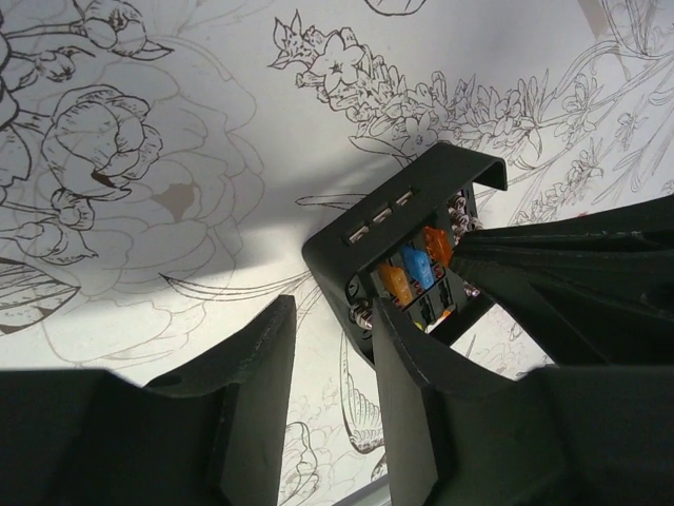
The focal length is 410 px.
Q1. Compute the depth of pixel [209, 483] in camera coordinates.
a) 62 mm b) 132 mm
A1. a

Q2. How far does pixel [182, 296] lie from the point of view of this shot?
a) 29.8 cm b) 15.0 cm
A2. b

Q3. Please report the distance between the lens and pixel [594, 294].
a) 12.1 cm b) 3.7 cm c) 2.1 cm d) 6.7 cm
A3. a

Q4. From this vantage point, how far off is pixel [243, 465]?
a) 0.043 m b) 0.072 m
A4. b

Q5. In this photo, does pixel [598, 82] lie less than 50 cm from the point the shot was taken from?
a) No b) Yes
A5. b

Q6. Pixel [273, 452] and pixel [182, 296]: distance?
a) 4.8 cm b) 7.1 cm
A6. b

